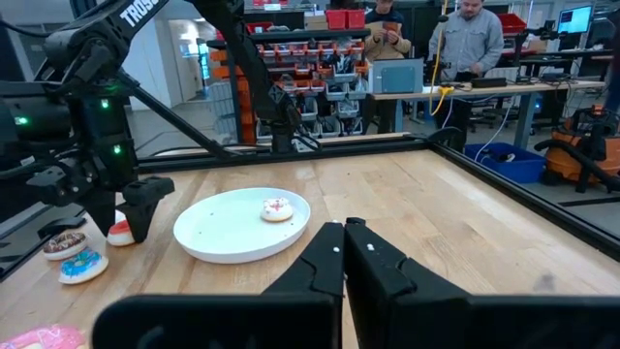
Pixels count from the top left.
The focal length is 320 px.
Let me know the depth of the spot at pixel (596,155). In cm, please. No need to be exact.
It's roughly 224 cm from the lens.
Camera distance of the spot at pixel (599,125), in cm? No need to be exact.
221 cm.
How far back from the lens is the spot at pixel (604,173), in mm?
2172 mm or so.
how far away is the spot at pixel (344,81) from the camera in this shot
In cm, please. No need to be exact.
Roughly 227 cm.
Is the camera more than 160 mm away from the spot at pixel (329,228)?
no
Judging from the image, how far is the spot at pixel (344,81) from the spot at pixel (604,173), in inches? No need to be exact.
About 76 in, straight-line.
